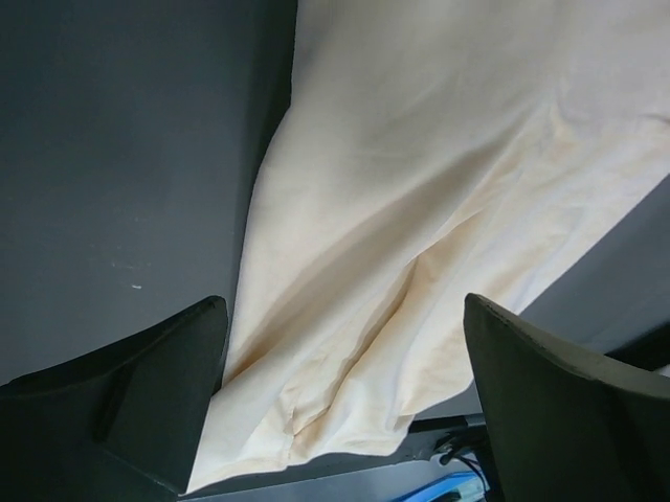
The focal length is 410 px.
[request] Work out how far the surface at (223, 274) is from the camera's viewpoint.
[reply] Roughly 20.6 cm.
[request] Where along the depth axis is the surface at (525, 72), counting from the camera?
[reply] Roughly 15.1 cm.
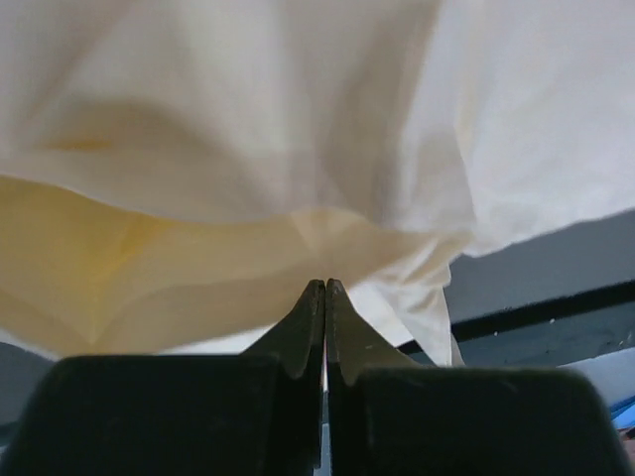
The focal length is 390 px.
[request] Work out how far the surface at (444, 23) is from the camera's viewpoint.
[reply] Roughly 12.3 cm.
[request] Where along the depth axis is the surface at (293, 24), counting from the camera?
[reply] Roughly 11.8 cm.
